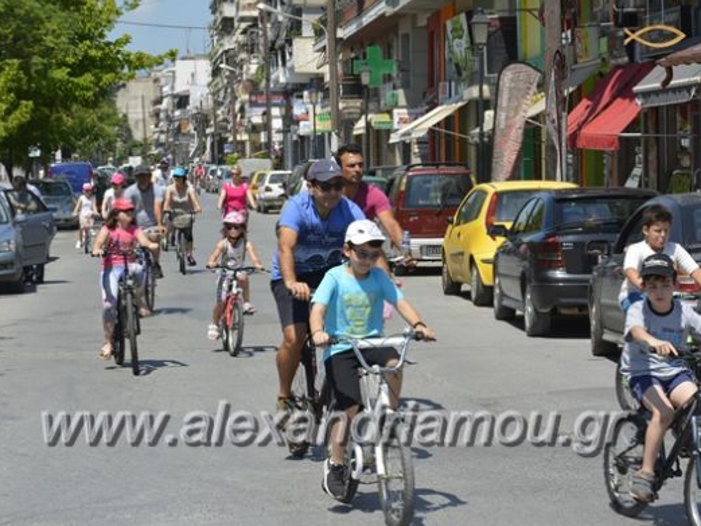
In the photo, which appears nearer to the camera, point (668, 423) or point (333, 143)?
point (668, 423)

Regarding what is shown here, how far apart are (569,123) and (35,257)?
10.8 metres

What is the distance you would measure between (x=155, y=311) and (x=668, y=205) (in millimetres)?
8747

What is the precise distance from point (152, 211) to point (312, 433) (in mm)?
10773

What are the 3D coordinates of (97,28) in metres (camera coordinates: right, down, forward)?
(-7.99, -7.39, 51.83)

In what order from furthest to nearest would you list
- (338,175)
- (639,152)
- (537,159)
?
(537,159) → (639,152) → (338,175)

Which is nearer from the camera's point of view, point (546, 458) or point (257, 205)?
point (546, 458)

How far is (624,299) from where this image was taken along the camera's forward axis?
8.24 metres

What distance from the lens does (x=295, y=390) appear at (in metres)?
10.1

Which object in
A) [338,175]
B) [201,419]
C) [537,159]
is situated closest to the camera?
[338,175]

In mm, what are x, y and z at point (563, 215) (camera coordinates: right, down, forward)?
(2236, -496, 17351)

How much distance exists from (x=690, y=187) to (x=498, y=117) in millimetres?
3615

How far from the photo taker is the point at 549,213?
17412 millimetres

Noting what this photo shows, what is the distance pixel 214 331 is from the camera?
15755 mm

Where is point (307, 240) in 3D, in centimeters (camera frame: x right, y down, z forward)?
(-25, -13, 966)

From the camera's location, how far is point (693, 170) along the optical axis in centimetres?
2750

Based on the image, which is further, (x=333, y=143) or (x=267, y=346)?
(x=333, y=143)

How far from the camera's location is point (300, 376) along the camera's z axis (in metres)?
10.0

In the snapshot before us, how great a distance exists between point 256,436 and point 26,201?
19997mm

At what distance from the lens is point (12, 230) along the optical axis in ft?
80.4

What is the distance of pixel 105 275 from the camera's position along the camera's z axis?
48.0ft

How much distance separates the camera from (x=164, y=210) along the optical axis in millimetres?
24892

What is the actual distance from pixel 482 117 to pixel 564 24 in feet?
12.9
